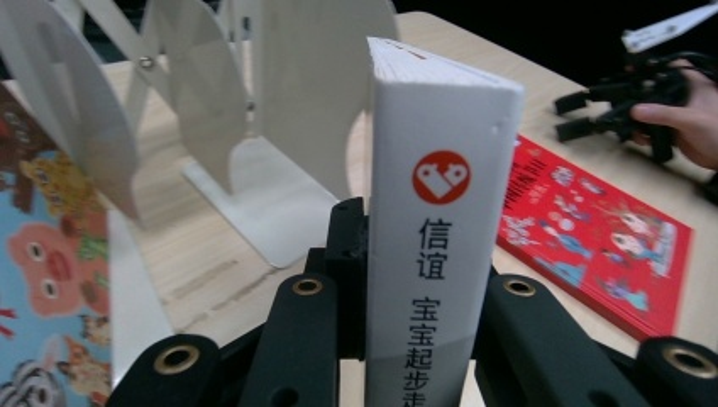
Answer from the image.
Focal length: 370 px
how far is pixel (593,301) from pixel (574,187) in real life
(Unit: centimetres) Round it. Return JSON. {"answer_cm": 14}
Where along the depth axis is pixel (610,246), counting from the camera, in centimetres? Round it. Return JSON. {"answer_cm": 32}
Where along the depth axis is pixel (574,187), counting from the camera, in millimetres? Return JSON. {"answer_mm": 378}
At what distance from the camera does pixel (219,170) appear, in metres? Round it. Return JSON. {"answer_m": 0.28}
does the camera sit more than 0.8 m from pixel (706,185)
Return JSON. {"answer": false}
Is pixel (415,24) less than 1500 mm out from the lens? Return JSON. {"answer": true}
